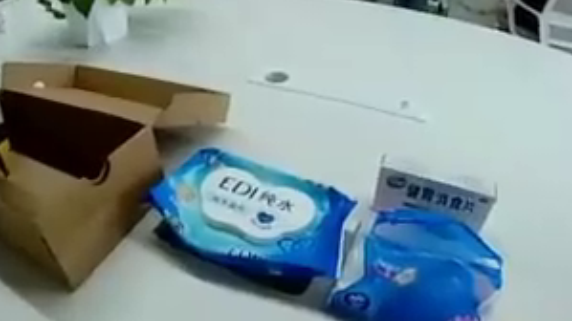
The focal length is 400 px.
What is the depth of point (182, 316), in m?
0.316
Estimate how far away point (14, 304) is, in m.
0.323
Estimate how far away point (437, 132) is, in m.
0.504
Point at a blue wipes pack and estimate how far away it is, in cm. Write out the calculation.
Pixel: (257, 218)
Edge pixels: (158, 187), (339, 248)
Apparent size = sqrt((339 - 158)**2 + (248 - 187)**2) = 191 px
Real size ~ 17.2 cm
Depth = focal length * real size / apparent size = 400 * 17.2 / 191 = 36.0 cm
